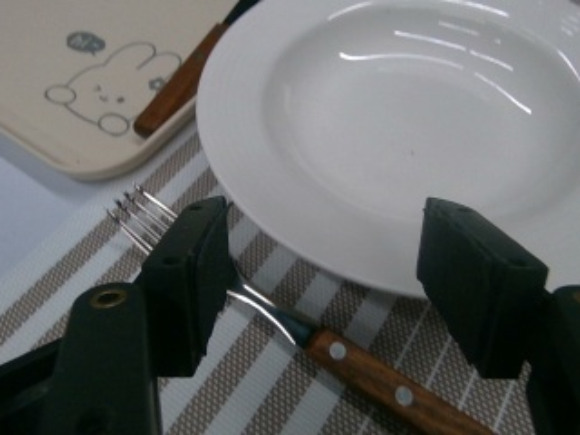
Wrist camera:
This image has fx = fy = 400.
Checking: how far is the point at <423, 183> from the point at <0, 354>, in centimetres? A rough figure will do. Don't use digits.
Nineteen centimetres.
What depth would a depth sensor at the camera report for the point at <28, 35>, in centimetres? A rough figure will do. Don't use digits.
Twenty-seven centimetres.
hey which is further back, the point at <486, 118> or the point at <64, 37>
The point at <64, 37>.
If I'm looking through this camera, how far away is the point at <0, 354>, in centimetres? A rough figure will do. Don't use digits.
Sixteen centimetres.
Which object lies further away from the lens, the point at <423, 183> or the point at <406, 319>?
The point at <423, 183>.
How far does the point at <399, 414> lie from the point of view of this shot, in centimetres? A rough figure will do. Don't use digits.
Thirteen centimetres.
